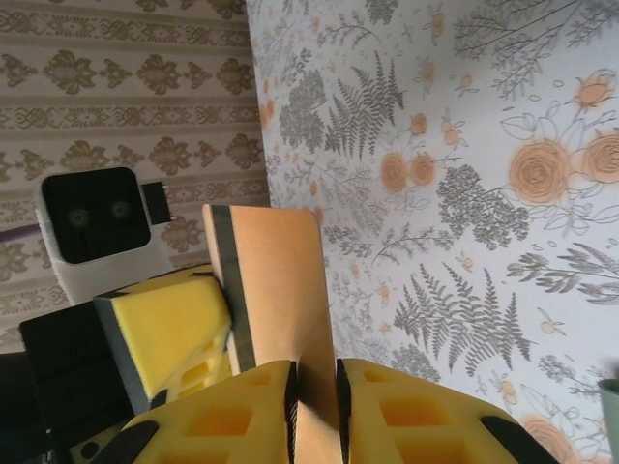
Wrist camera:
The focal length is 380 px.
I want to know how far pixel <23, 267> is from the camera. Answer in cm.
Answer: About 58.1cm.
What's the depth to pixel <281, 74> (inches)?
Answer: About 22.4in.
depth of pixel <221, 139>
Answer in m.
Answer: About 0.712m.
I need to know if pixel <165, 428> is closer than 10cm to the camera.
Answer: Yes.
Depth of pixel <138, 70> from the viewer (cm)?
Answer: About 64.1cm.
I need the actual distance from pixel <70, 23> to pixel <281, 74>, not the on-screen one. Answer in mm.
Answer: About 351mm.
